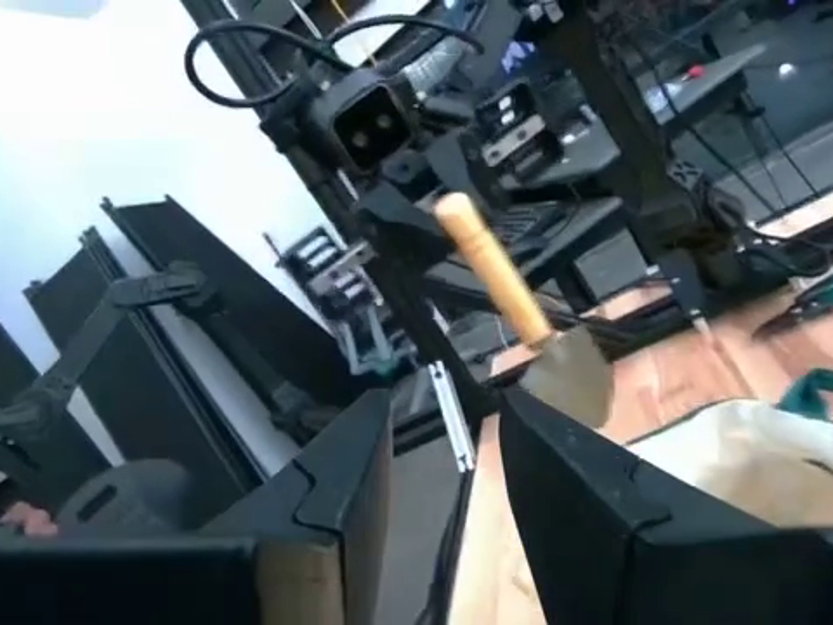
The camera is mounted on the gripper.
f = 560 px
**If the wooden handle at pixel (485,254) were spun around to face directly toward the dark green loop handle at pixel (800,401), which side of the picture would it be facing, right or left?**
right

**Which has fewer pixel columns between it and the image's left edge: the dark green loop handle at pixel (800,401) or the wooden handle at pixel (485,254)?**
the wooden handle

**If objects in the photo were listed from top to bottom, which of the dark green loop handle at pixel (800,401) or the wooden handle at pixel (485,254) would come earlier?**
the wooden handle

